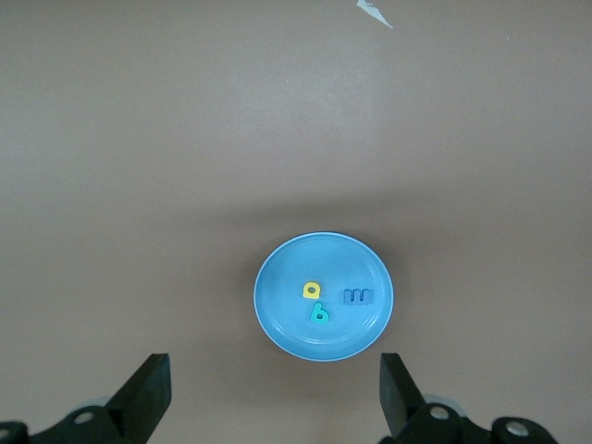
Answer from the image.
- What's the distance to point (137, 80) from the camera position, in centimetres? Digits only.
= 47.4
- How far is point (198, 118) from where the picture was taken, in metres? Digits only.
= 0.483
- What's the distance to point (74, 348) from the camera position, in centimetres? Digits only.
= 56.7
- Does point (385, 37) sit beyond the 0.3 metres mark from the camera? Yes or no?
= Yes
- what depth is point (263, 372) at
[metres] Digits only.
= 0.564
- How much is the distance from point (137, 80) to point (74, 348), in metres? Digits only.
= 0.425
